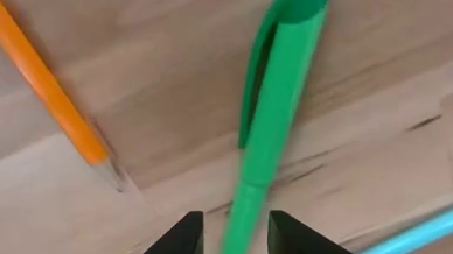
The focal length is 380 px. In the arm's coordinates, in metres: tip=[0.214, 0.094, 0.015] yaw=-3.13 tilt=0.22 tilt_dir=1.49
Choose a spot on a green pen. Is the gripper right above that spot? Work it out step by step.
Green pen: pixel (274, 126)
Spot straight below the gripper: (237, 182)
Gap right in the picture ≈ 0.009 m
Gap up in the picture ≈ 0.022 m
Picture right, in the arm's axes = (cos(yaw), sin(yaw)) = (cos(-3.13), sin(-3.13)) = (-1.000, -0.012)
Picture up, in the arm's axes = (-sin(yaw), cos(yaw)) = (0.012, -1.000)
Move = gap right * picture right + gap up * picture up = 0.009 * (-1.000, -0.012) + 0.022 * (0.012, -1.000) = (-0.009, -0.022) m
Goal = tip + move = (0.214, 0.094) + (-0.009, -0.022) = (0.205, 0.072) m
Distance to move = sqrt((-0.009)^2 + (-0.022)^2) = 0.024 m
Lined up (within 0.02 m)? 0.024 >= 0.02, so no
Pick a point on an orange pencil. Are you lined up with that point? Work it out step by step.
Orange pencil: pixel (24, 62)
Spot straight below the gripper: (237, 182)
Gap right in the picture ≈ -0.064 m
Gap up in the picture ≈ 0.040 m
Picture right, in the arm's axes = (cos(yaw), sin(yaw)) = (cos(-3.13), sin(-3.13)) = (-1.000, -0.012)
Picture up, in the arm's axes = (-sin(yaw), cos(yaw)) = (0.012, -1.000)
Move = gap right * picture right + gap up * picture up = -0.064 * (-1.000, -0.012) + 0.040 * (0.012, -1.000) = (0.064, -0.039) m
Goal = tip + move = (0.214, 0.094) + (0.064, -0.039) = (0.278, 0.055) m
Distance to move = sqrt(0.064^2 + (-0.039)^2) = 0.075 m
Lined up (within 0.02 m)? 0.075 >= 0.02, so no
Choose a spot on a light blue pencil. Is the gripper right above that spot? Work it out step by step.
Light blue pencil: pixel (431, 230)
Spot straight below the gripper: (237, 182)
Gap right in the picture ≈ 0.074 m
Gap up in the picture ≈ -0.025 m
Picture right, in the arm's axes = (cos(yaw), sin(yaw)) = (cos(-3.13), sin(-3.13)) = (-1.000, -0.012)
Picture up, in the arm's axes = (-sin(yaw), cos(yaw)) = (0.012, -1.000)
Move = gap right * picture right + gap up * picture up = 0.074 * (-1.000, -0.012) + (-0.025) * (0.012, -1.000) = (-0.074, 0.024) m
Goal = tip + move = (0.214, 0.094) + (-0.074, 0.024) = (0.140, 0.118) m
Distance to move = sqrt((-0.074)^2 + 0.024^2) = 0.078 m
Lined up (within 0.02 m)? 0.078 >= 0.02, so no
